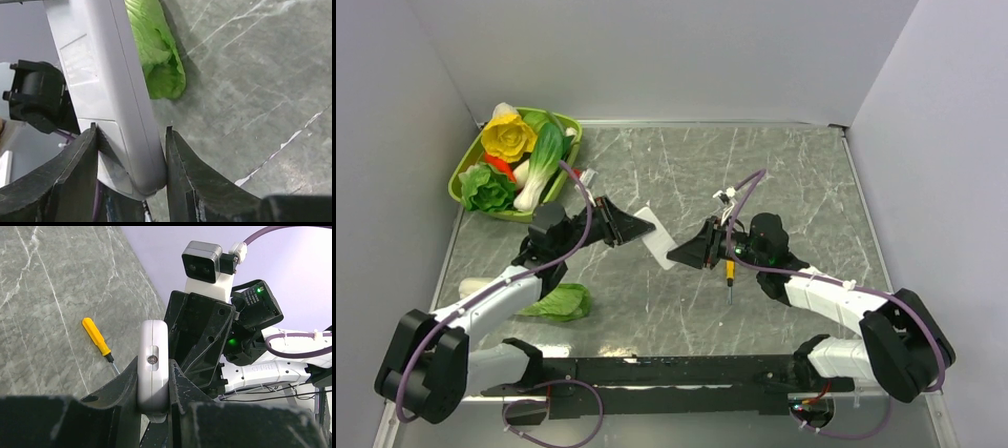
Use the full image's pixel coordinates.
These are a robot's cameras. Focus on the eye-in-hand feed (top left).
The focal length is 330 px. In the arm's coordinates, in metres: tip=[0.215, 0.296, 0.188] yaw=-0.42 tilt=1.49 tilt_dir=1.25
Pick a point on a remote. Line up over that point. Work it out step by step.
Remote: at (92, 21)
Spot straight below the gripper: (132, 136)
Offset right in the image ≈ 0.027 m, ignoring height (the point only appears left of the landing spot because of the viewpoint)
Offset up in the image ≈ 0.024 m
Image right, in the arm's axes = (cos(yaw), sin(yaw)) = (cos(-0.42), sin(-0.42)) = (0.913, -0.408)
Image up, in the arm's axes = (-sin(yaw), cos(yaw)) = (0.408, 0.913)
Move = offset right × image right + offset up × image up = 0.027 × (0.913, -0.408) + 0.024 × (0.408, 0.913) = (0.034, 0.011) m
Target = tip + move = (0.215, 0.296) + (0.034, 0.011) = (0.249, 0.307) m
Distance to move = √(0.034² + 0.011²) = 0.036 m
Lined up to begin with (within 0.02 m)? 0.036 ≥ 0.02, so no
